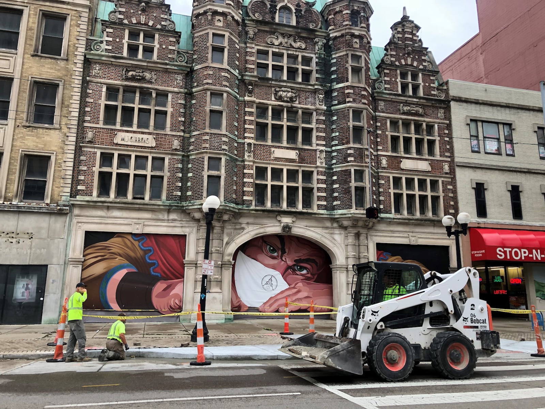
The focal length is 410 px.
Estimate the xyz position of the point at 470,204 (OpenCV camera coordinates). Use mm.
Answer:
(11193, -10, 23188)

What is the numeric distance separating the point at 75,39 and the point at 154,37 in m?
3.71

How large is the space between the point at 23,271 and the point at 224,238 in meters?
8.71

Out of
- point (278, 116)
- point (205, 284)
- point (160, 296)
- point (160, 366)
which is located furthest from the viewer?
point (278, 116)

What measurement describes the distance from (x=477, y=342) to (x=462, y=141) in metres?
18.0

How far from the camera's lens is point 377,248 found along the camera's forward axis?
21719 millimetres

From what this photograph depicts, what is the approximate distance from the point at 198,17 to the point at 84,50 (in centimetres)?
589

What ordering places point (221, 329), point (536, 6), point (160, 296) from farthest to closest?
point (536, 6)
point (160, 296)
point (221, 329)

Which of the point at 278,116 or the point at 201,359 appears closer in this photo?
the point at 201,359

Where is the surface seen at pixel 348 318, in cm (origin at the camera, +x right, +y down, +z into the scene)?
(169, 253, 908)

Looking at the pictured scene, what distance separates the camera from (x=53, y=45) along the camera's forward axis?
1981 centimetres

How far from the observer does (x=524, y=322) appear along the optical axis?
2098 centimetres

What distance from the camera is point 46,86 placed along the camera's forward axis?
19375 mm

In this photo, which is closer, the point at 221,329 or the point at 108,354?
the point at 108,354

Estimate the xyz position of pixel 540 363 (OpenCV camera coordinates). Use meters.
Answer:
(6.75, 4.01, 10.30)

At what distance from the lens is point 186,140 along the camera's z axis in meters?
20.4

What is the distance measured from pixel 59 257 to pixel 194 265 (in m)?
5.82

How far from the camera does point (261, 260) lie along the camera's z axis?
20.9 metres

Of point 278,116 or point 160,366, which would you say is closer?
point 160,366

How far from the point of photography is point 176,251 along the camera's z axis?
19.3 metres

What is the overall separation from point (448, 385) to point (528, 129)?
22.9 meters

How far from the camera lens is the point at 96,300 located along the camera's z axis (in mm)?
18031

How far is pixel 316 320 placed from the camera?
20.3m
